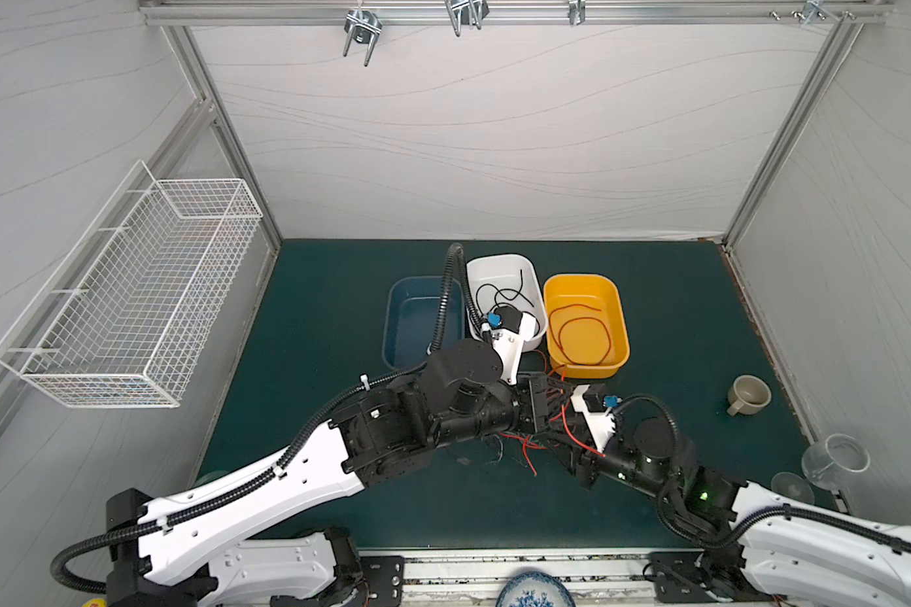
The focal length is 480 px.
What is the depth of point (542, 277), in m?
1.070
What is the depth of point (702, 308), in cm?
111.4
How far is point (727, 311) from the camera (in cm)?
110.5
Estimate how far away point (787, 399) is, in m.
0.968
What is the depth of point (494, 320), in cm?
57.1
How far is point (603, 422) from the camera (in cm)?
67.8
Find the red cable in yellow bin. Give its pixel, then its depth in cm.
(558, 335), 105.0 cm
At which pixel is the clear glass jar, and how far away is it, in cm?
(821, 467), 72.2 cm
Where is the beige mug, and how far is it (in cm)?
(747, 394), 95.5 cm
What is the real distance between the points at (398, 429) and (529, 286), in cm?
70.3
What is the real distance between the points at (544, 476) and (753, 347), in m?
0.555
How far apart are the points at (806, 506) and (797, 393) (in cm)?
55.8
